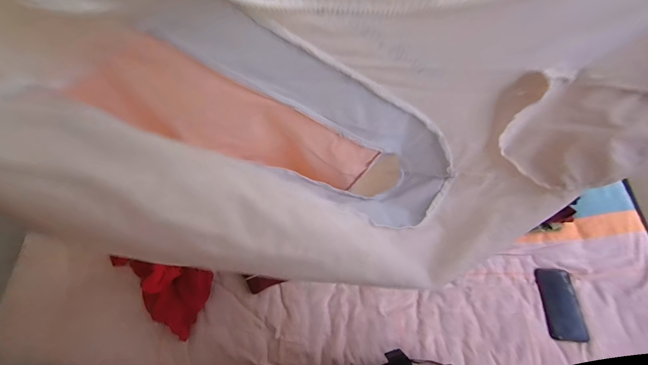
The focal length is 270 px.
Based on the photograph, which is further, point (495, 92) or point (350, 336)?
point (350, 336)

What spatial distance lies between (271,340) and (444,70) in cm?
69.9

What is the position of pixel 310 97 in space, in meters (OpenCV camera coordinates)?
(-0.011, -0.065, 0.211)

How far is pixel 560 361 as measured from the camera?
0.614 meters

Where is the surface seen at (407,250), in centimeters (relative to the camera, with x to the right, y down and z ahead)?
(8.3, 6.8, 27.4)

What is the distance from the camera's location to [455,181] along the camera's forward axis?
31.2 cm

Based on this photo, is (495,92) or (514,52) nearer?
(514,52)

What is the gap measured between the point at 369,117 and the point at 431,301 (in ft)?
2.047

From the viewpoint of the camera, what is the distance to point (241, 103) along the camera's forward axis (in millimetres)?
202

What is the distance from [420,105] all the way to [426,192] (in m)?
0.112

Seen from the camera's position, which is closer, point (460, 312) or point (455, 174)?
point (455, 174)

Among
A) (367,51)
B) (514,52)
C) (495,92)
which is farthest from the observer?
(495,92)

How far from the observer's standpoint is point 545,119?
0.926 feet

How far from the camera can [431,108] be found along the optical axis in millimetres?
258

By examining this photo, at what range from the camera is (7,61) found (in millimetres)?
143

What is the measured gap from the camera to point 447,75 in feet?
0.757

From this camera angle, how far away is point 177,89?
191mm

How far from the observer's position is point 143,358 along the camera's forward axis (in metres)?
0.692

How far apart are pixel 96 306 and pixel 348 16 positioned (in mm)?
890

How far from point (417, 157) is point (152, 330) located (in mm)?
830

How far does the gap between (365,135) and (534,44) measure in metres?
0.155

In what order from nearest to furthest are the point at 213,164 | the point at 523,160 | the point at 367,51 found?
the point at 213,164 < the point at 367,51 < the point at 523,160

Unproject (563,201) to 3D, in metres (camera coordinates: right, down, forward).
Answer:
(0.244, 0.019, 0.280)
